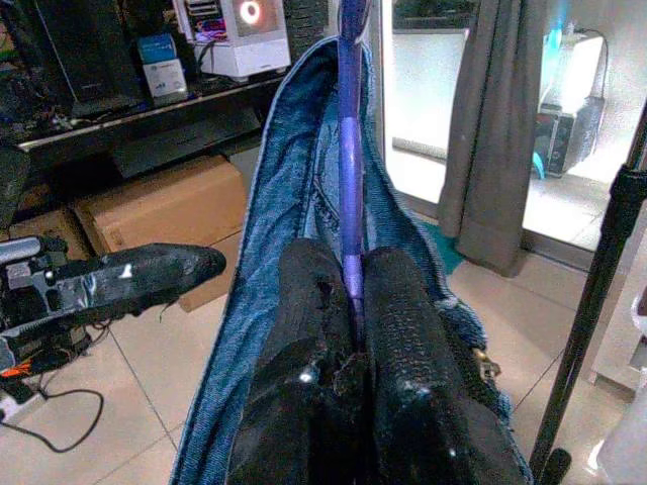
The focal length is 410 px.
Measured from the camera, the spot at x=597, y=377 is 101.0 cm away.
The segment joining the spot at x=157, y=197 and the spot at x=81, y=326 has a length of 106.5 cm.
The direct distance between the spot at x=519, y=75 and the spot at x=597, y=377 works out to 78.3 cm.
From the viewpoint of this photo, the spot at x=318, y=270 is 8.1 cm away.
Weighing the spot at x=157, y=197 against the spot at x=73, y=301 for camera distance, the nearer is the spot at x=73, y=301.
Measured from the camera, the spot at x=519, y=75 is 102.6 cm away.
As the crow flies, the spot at x=73, y=301 to the spot at x=318, y=270 is 16.7 cm.
The distance from the camera to the spot at x=81, y=326 comes out to 20.5 cm.
